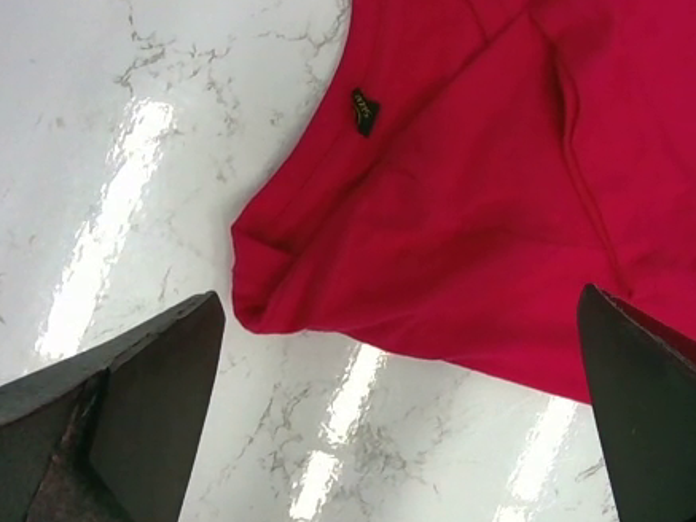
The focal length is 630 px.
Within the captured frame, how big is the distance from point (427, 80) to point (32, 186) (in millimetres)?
173

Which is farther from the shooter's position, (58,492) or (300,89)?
(300,89)

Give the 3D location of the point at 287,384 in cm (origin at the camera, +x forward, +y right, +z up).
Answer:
(30.0, -2.8, -5.8)

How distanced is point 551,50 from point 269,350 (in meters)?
0.193

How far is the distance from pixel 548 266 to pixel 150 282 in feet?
0.614

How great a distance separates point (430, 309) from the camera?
0.957 ft

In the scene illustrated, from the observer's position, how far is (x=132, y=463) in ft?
0.346

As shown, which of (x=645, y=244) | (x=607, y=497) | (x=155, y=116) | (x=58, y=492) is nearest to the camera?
(x=58, y=492)

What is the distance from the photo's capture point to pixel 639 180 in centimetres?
30.7

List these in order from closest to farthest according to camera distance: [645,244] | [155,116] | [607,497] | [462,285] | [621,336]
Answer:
[621,336] → [155,116] → [462,285] → [645,244] → [607,497]

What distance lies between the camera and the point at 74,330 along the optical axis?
10.94 inches

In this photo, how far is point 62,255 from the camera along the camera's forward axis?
0.889 ft

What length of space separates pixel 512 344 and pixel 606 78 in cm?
14.0

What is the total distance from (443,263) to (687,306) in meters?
0.151

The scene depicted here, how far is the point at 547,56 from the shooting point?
0.927ft

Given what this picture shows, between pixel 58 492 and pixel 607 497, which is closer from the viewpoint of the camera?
pixel 58 492

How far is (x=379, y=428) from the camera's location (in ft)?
1.029

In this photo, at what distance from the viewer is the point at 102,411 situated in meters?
0.095

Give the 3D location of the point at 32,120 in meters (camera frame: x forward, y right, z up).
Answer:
(0.259, -0.126, 0.057)

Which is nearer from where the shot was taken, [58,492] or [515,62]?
[58,492]

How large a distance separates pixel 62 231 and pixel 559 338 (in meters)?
0.238

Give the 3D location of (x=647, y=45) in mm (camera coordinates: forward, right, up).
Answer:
(295, 150, 108)

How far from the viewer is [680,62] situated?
30.0 cm
